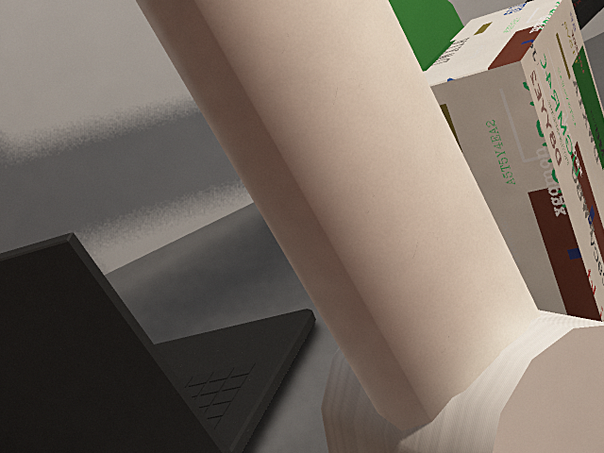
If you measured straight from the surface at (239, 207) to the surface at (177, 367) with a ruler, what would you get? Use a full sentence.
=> Measured point to point, the surface at (239, 207) and the surface at (177, 367) are 48.5 cm apart.
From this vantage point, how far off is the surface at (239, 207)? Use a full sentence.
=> The distance between the lens and the surface at (239, 207) is 126.9 cm.
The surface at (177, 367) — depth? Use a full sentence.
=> In this image, the depth of the surface at (177, 367) is roughly 80.6 cm.
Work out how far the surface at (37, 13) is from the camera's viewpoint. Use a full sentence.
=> The surface at (37, 13) is at a depth of 114.4 cm.
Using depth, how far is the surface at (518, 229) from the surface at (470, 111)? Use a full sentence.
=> The segment joining the surface at (518, 229) and the surface at (470, 111) has a length of 6.3 cm.
